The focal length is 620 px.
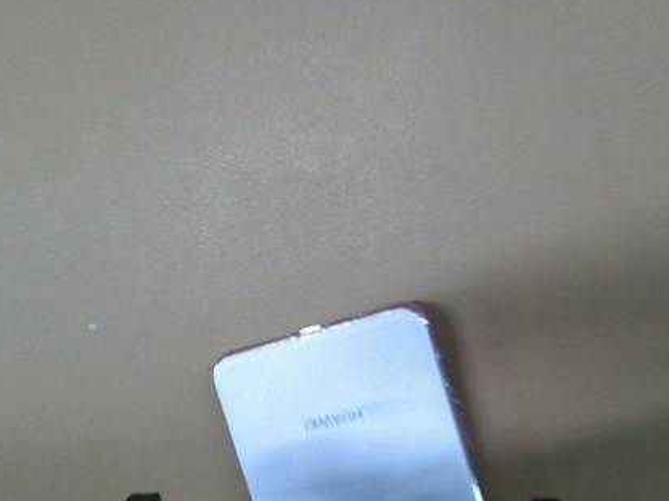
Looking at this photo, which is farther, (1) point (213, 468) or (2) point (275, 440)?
(1) point (213, 468)

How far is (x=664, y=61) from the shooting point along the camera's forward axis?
0.185 metres

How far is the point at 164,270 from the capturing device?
8.93 inches

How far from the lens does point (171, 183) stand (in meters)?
0.225

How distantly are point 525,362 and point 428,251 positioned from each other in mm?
48

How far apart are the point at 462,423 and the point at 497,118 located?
9.7cm

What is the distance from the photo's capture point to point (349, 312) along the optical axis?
21.1cm

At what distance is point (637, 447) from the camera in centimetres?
18.9

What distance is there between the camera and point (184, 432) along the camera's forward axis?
227 mm

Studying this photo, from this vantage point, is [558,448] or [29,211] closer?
[558,448]

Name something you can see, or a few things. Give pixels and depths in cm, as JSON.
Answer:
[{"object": "phone", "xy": [354, 448], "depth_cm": 19.2}]

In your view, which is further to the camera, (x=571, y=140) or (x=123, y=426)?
(x=123, y=426)

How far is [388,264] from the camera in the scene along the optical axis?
0.207 meters

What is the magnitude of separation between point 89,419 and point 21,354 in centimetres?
3.6

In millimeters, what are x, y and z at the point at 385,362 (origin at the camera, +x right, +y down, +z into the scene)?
(16, 34, 189)

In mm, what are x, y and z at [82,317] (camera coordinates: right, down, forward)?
(-92, 25, 235)

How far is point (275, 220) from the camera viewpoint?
21.6cm

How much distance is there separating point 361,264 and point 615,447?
0.337 feet
